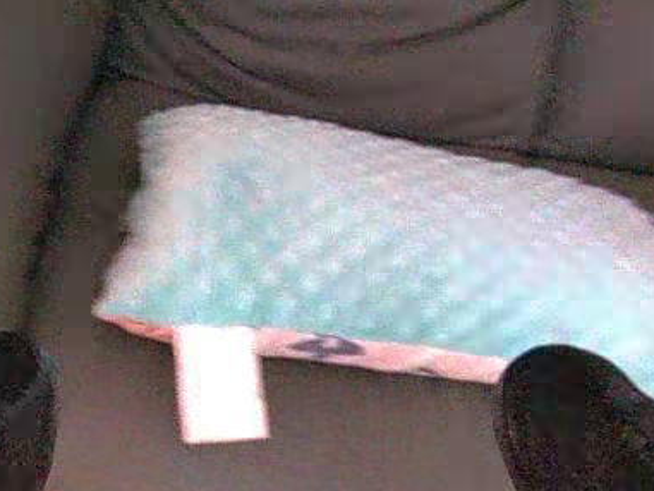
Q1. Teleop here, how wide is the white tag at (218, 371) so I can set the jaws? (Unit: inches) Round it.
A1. Looks like 2 in.

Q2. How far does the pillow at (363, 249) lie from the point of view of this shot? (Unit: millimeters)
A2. Roughly 430 mm from the viewpoint.

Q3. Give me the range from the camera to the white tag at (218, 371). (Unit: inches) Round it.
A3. Maybe 16 in.

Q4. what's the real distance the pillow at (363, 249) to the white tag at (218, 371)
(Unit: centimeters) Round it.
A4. Roughly 12 cm in a straight line.

